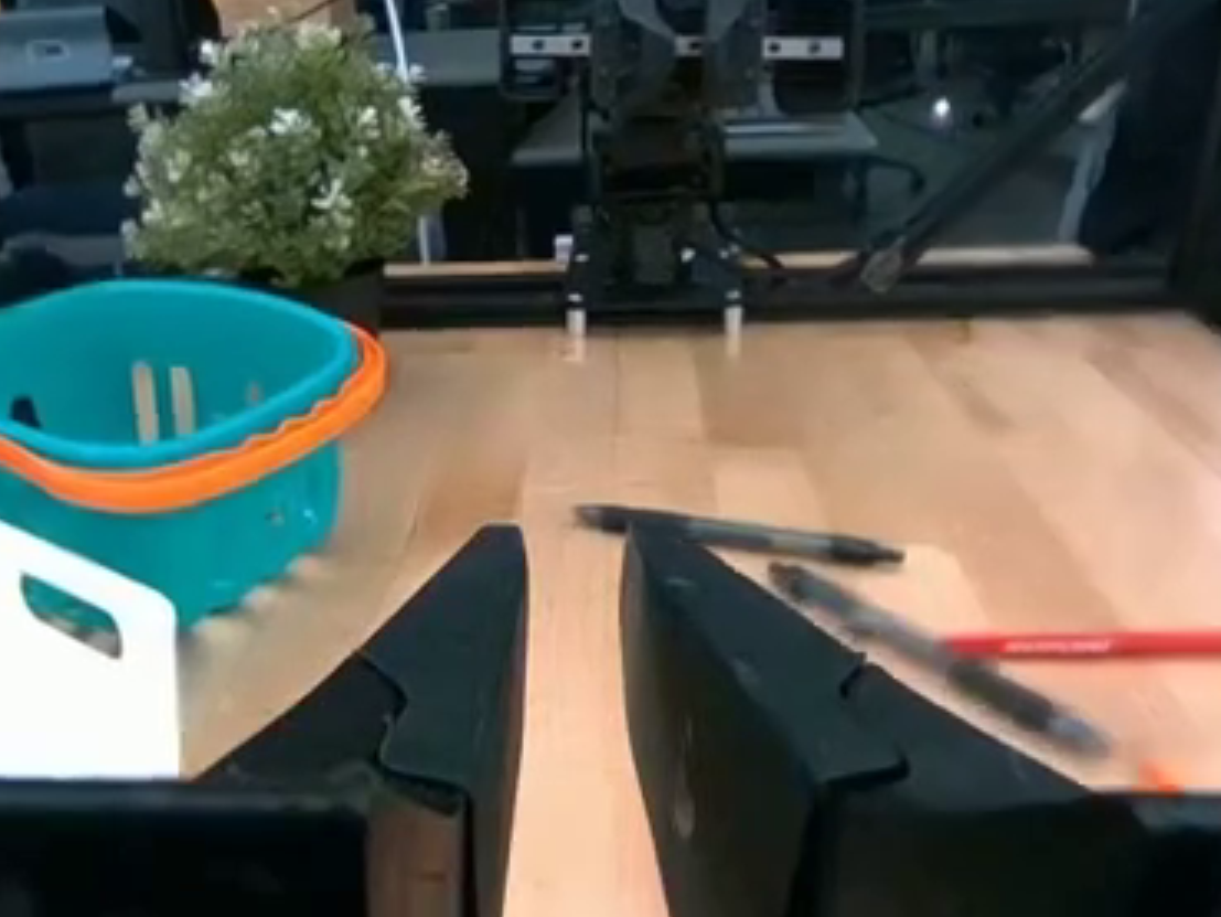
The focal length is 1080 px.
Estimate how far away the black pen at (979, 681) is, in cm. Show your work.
Real span ≈ 13.5 cm
Endpoints: (771, 566), (1107, 752)
Span in the image = √((1107 − 771)² + (752 − 566)²) = 384 px
Depth = focal length × real span ÷ span in the image = 1080 × 13.5 ÷ 384 = 38.0 cm
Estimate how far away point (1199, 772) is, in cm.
32.1
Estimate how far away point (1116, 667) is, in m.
0.37
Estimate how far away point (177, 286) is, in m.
0.55
